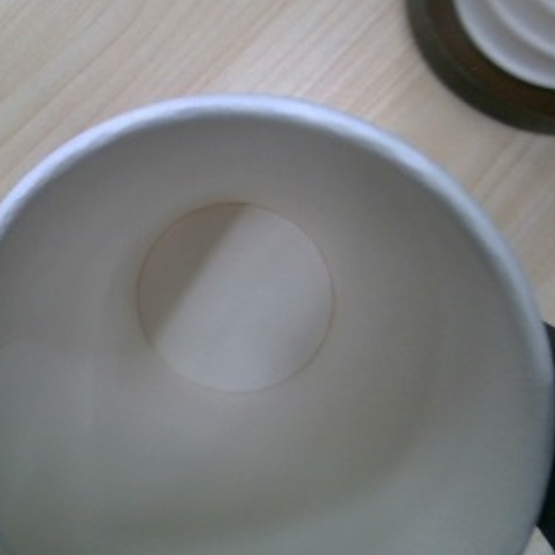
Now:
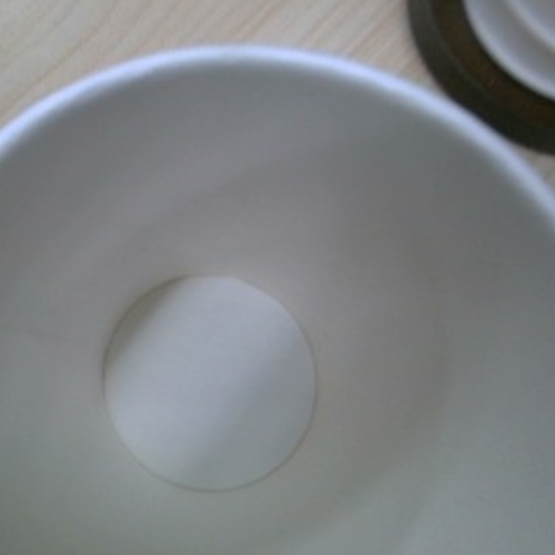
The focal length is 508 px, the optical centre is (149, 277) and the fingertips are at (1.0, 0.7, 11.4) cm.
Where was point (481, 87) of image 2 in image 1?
[466, 72]
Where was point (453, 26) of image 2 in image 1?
[443, 20]
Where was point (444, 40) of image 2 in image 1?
[435, 31]
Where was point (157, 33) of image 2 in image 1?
[182, 27]
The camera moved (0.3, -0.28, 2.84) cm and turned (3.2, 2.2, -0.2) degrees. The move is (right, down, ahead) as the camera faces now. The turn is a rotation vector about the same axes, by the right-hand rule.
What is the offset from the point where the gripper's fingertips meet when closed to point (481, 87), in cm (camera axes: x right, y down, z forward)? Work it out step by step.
Same point in image 1: (466, 72)
Lens distortion: small
Corrected for the turn = (466, 72) rotated by (-3.2, -2.2, 0.2) degrees = (434, 109)
Parallax in x = 434 - 481 = -47 px
Pixels from centre = 434 - 149 = 285 px
Depth = (focal length * move right - pixels from centre * move ahead) / parallax = (508 * 0.3 - 285 * 2.84) / (-47) = (152.4 - 809.4) / (-47) = -657 / (-47) = 14.0 cm
Right of the camera: about 9.3 cm
Down from the camera: about -5.3 cm
Offset = (right, down, depth) - fingertips = (9.3, -5.3, 14.0) - (1.0, 0.7, 11.4) = (8.3, -6.0, 2.6) cm
Would the fingertips close on that exact spot? no
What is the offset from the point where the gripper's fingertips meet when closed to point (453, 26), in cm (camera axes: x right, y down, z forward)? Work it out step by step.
Same point in image 1: (443, 20)
Lens distortion: small
Corrected for the turn = (443, 20) rotated by (-3.2, -2.2, 0.2) degrees = (411, 60)
Parallax in x = 411 - 453 = -42 px
Pixels from centre = 411 - 149 = 262 px
Depth = (focal length * move right - pixels from centre * move ahead) / parallax = (508 * 0.3 - 262 * 2.84) / (-42) = (152.4 - 744.08) / (-42) = -591.68 / (-42) = 14.1 cm
Right of the camera = (x - centre x) * depth / focal length = (453 - 149) * 14.1 / 508 = 8.4 cm
Down from the camera = (y - centre y) * depth / focal length = (26 - 277) * 14.1 / 508 = -7.0 cm
Offset = (right, down, depth) - fingertips = (8.4, -7.0, 14.1) - (1.0, 0.7, 11.4) = (7.4, -7.7, 2.7) cm
Would the fingertips close on that exact spot? no
